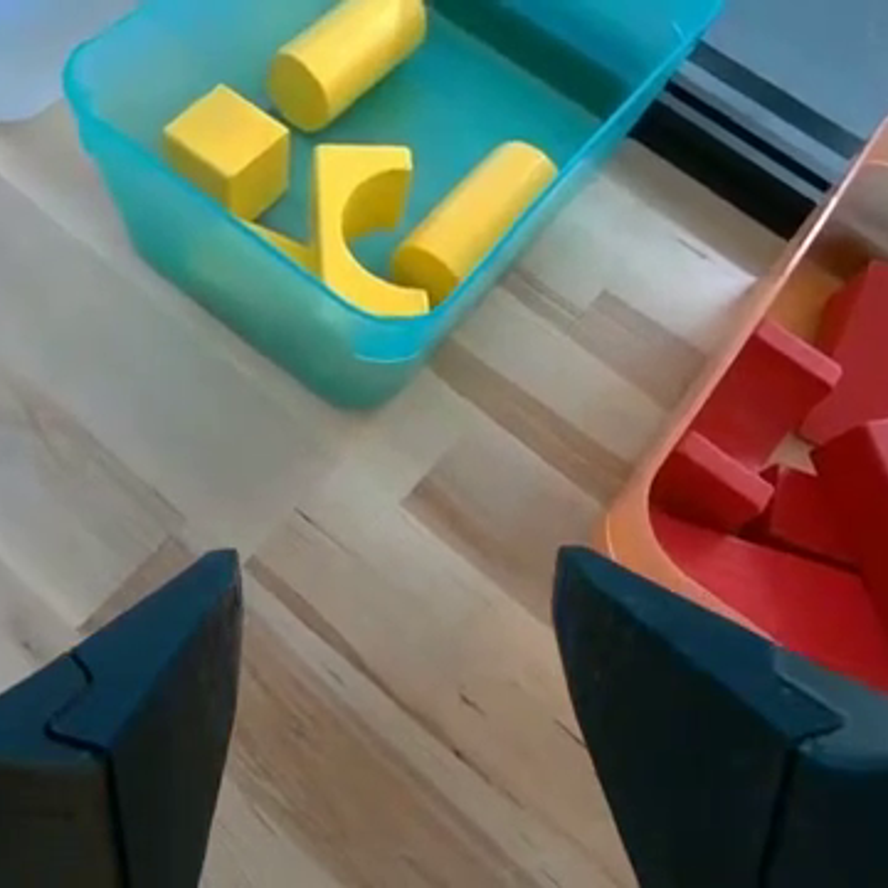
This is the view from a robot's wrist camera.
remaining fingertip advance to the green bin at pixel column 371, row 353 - 11 centimeters
